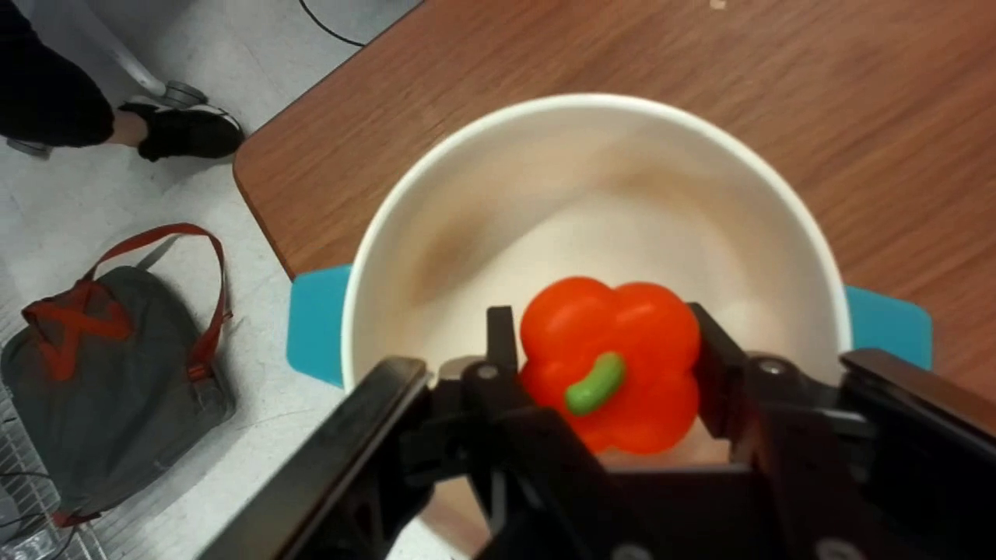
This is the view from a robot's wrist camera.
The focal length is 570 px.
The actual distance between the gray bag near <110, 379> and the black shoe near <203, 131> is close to 0.439 metres.
